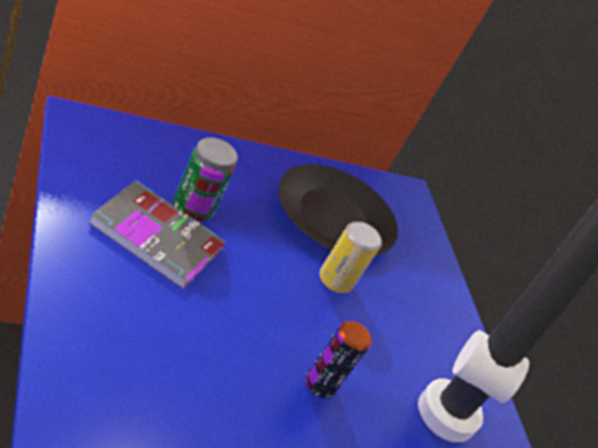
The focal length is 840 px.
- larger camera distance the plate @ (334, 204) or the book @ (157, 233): plate
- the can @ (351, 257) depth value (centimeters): 144
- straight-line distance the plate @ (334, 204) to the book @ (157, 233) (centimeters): 42
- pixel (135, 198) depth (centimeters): 143
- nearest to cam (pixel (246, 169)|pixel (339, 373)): pixel (339, 373)
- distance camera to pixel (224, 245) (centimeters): 145
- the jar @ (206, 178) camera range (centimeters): 141
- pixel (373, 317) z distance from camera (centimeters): 149
